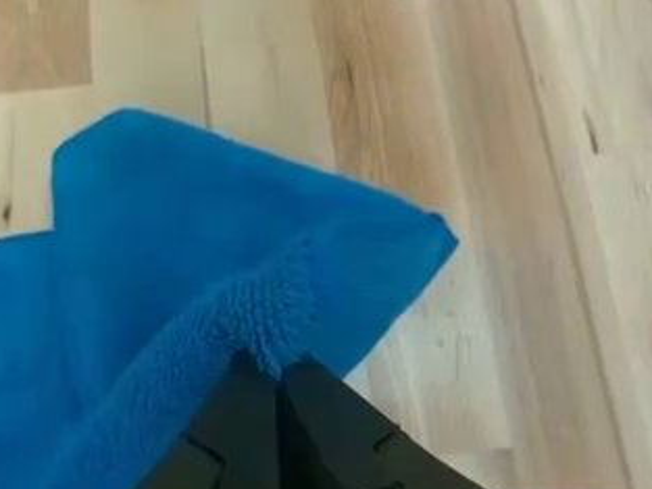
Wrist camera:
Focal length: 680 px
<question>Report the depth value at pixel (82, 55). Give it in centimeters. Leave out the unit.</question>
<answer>25.0</answer>
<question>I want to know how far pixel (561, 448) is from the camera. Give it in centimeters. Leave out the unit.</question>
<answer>23.5</answer>
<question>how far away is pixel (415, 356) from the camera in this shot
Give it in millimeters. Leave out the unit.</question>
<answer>237</answer>
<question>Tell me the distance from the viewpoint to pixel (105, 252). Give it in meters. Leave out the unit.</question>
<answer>0.224</answer>
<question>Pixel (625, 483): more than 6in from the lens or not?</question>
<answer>Yes</answer>
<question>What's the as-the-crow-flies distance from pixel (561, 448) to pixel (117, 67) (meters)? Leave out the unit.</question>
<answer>0.205</answer>
